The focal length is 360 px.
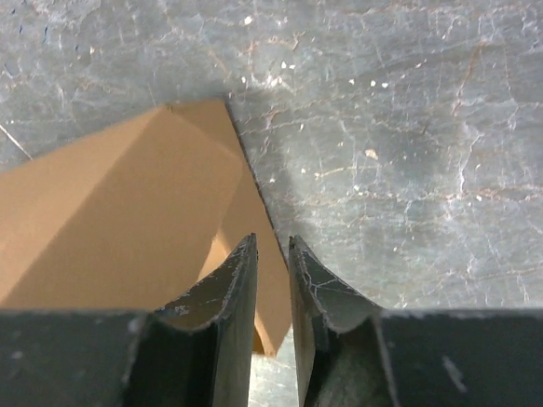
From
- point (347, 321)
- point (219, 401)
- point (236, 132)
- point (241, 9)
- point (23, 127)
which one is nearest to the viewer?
point (347, 321)

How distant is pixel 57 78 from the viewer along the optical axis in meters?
0.314

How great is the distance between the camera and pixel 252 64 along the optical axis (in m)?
0.253

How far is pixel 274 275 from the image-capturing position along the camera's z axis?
287 mm

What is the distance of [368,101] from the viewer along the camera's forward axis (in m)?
0.237

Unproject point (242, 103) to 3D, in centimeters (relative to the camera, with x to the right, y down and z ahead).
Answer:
(-2.1, -7.3, 26.7)

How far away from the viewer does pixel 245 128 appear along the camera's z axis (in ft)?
0.896

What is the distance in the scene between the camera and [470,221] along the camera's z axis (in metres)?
0.243

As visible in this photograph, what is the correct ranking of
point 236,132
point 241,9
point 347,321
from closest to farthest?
point 347,321 → point 241,9 → point 236,132

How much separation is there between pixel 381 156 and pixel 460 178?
0.173 feet

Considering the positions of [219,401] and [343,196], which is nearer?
[219,401]

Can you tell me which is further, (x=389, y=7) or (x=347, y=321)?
(x=389, y=7)

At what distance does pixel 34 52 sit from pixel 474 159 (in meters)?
0.358

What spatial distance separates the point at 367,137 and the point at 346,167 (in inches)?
1.00

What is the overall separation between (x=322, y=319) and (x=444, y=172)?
205 mm

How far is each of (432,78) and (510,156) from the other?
6.9cm

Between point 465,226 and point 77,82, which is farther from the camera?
point 77,82

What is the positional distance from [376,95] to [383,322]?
0.223 metres

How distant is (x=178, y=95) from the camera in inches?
11.08

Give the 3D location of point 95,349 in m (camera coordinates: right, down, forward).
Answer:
(-0.016, 0.013, 0.032)

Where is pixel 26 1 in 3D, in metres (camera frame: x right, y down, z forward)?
(-0.199, -0.164, 0.295)

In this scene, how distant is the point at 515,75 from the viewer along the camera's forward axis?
205 mm

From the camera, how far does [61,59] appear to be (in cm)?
30.5
